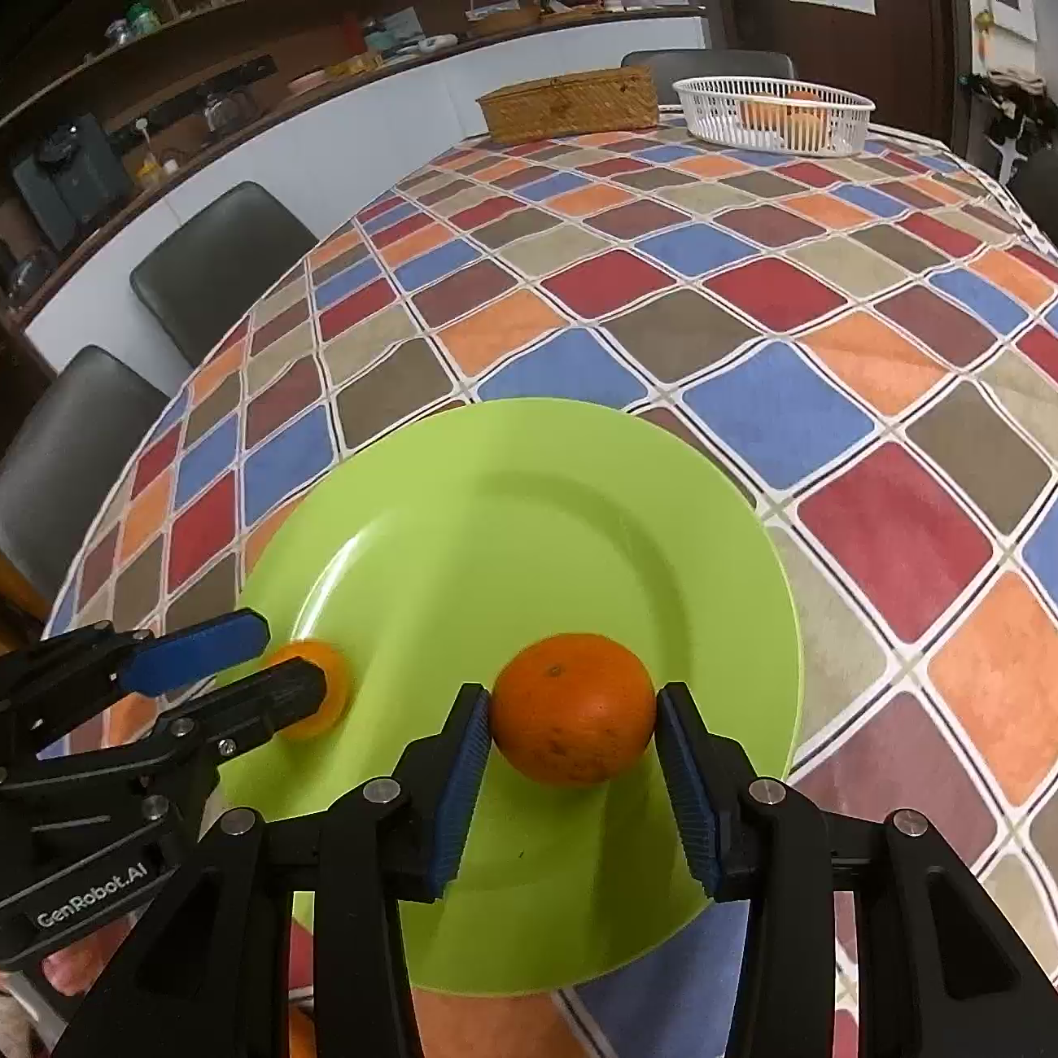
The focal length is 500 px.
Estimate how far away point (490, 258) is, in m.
0.333
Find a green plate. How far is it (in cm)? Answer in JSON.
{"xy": [495, 526], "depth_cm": 19.3}
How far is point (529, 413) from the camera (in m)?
0.203
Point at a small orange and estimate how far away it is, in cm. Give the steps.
Pixel: (572, 710)
Edges: (490, 709), (654, 709)
Size in pixels = 654 - 490 = 164 px
Actual size ≈ 3.7 cm
Distance from the camera = focal length × actual size / size in pixels = 500 × 3.7 / 164 = 11.3 cm
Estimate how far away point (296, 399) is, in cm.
29.3
